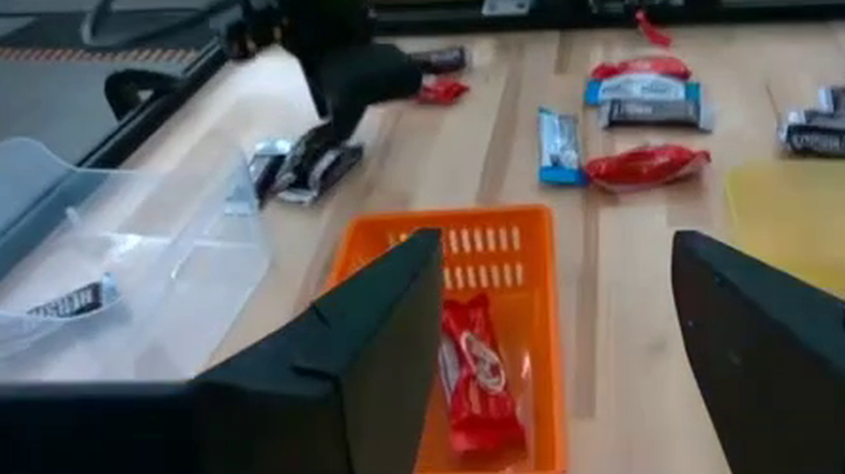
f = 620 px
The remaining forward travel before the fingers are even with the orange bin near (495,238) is 21.2 centimeters.
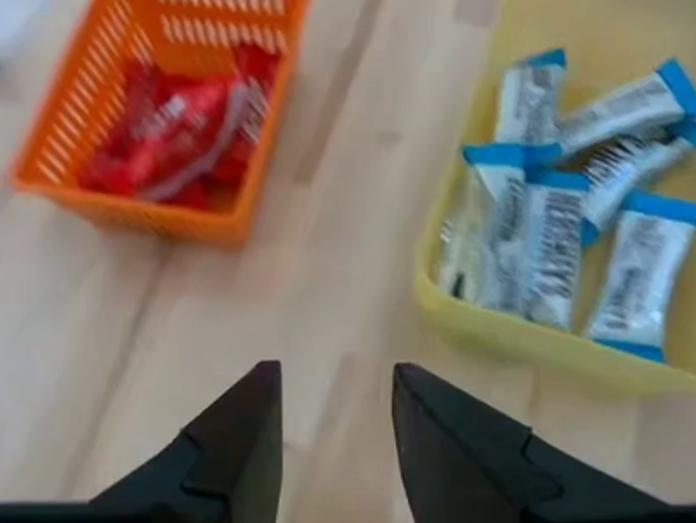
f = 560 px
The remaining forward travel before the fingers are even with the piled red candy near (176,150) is 18.5 centimeters.
